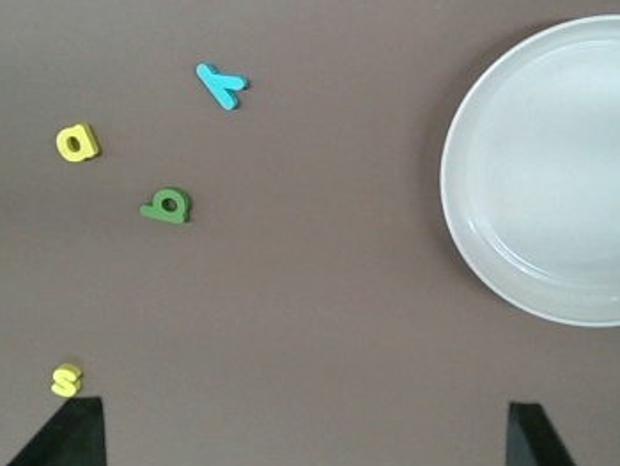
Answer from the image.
Determine whether the surface at <31, 144> is positioned at a distance of less than 20cm from the camera.
no

how much farther is the surface at <542, 392> compared to the beige plate at <610, 169>
Give it in cm. Just the number.
7.0

How far from the camera would you say the surface at <124, 309> is, in cm? Just the number.
53.5

distance from camera to the surface at <273, 55>, in cm? Just the number.
44.3

In the actual world, the surface at <68, 199> is how far from the surface at <433, 199>, in cm? Just the number.
26.4

Work out how far the surface at <488, 165> is from the camera's viewpoint. Give it in cm. Just the number.
43.1

The surface at <68, 199> — depth, in cm? Just the number.
51.1

Is the surface at <433, 199> nearer than 100cm to the camera or not?
yes

